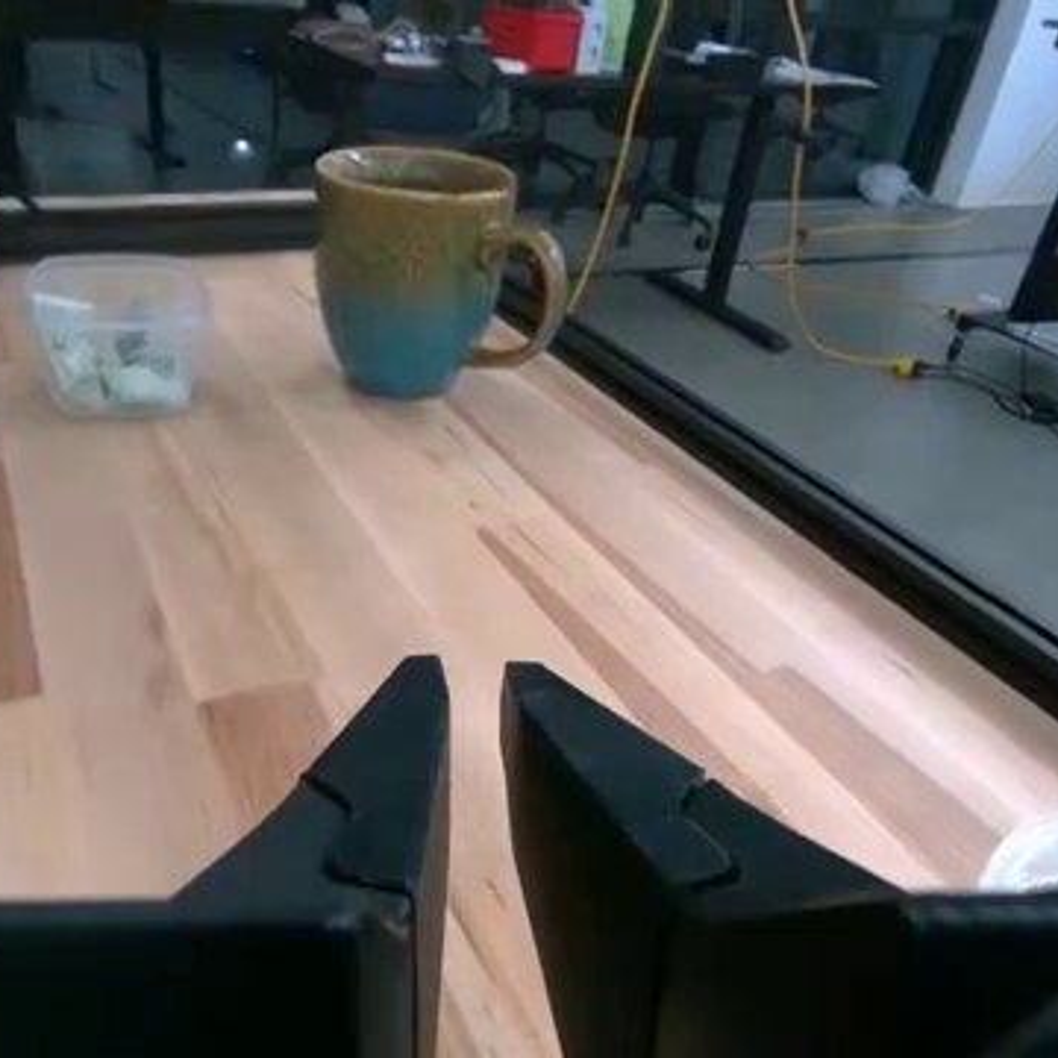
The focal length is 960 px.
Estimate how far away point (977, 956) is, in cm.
3.6
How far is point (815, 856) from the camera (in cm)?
6.3
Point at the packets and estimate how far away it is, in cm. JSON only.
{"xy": [130, 360], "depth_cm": 45.2}
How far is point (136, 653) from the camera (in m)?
0.33
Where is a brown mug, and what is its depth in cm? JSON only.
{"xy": [424, 265], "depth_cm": 45.9}
